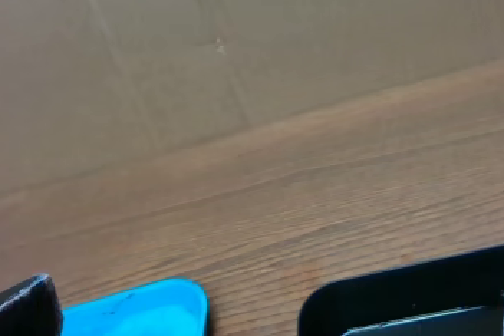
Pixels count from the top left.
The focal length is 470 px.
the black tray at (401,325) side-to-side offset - Right: 7.5 cm.
